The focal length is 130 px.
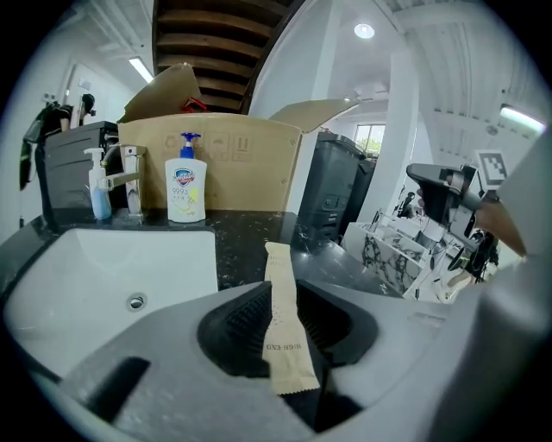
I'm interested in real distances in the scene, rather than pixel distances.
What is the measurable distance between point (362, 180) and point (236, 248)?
143.4 cm

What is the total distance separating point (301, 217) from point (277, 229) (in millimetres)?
687

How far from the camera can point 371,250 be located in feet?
1.938

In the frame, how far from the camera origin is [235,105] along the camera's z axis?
1.463 metres

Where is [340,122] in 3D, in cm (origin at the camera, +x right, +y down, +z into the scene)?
(279.0, -448.1, 484.7)

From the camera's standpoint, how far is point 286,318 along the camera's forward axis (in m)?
0.136

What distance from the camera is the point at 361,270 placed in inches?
9.46

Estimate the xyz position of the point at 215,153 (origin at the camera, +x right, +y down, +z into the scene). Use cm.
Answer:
(-16.0, -16.5, 28.5)

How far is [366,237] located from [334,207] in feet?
1.477

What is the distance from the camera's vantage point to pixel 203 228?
276 mm

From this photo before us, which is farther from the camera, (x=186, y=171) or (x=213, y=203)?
(x=213, y=203)

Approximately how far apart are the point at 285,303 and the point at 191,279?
0.458 feet

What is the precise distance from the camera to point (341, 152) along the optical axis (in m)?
0.841

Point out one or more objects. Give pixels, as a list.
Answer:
- tan toiletry packet [282,332]

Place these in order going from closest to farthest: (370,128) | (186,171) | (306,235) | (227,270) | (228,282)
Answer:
(228,282), (227,270), (186,171), (306,235), (370,128)

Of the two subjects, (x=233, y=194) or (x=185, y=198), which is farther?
(x=233, y=194)

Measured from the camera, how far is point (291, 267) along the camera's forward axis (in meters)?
0.221

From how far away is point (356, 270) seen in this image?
0.238m
